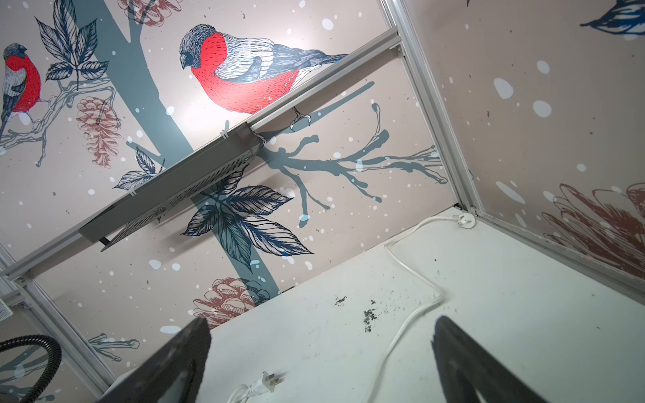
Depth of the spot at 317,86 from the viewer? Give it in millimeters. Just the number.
523
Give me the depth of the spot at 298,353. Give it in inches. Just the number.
16.2
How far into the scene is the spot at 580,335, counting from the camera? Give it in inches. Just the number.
9.3
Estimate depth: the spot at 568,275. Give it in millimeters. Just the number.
292
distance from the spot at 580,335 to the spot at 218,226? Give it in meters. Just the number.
0.700
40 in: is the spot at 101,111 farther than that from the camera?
no
